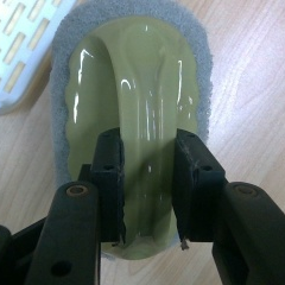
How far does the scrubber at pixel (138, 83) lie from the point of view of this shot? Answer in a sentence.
The scrubber at pixel (138, 83) lies at roughly 9.4 centimetres from the camera.
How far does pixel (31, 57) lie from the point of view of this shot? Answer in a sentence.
Pixel (31, 57) lies at roughly 16.1 centimetres from the camera.
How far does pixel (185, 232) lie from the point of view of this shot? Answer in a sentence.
Pixel (185, 232) lies at roughly 8.4 centimetres from the camera.
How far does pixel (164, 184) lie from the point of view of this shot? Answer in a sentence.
Pixel (164, 184) lies at roughly 9.9 centimetres from the camera.
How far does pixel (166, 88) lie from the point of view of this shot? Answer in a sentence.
Pixel (166, 88) lies at roughly 9.7 centimetres from the camera.
